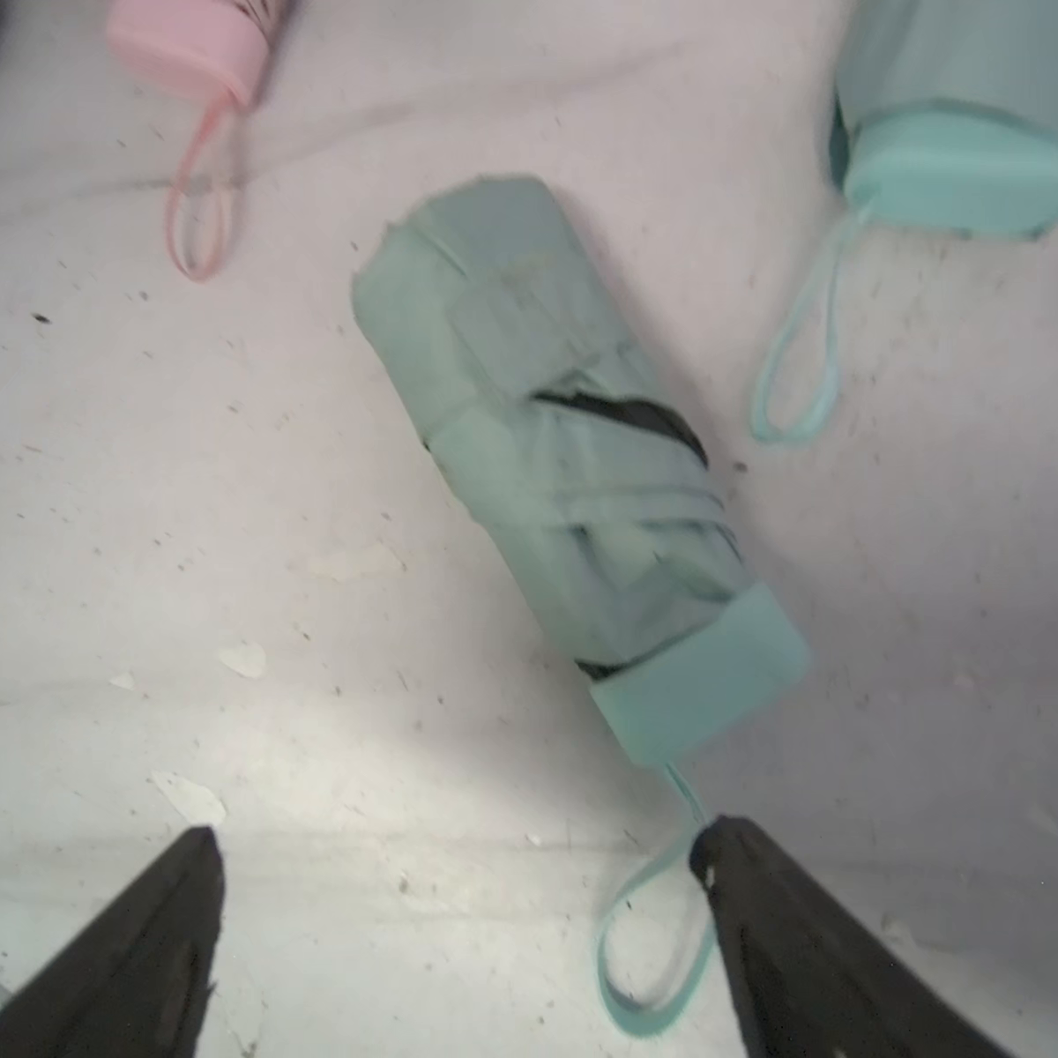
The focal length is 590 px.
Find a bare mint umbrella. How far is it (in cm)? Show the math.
Location: (562, 438)
Opposite edges: (420, 205), (730, 725)
Apparent size = √((730 − 420)² + (725 − 205)²) = 605 px
True size ≈ 16.3 cm
Distance from the camera = focal length × true size / apparent size = 590 × 16.3 / 605 = 15.9 cm
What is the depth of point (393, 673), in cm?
19.3
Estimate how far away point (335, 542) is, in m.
0.20
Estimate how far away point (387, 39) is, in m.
0.23
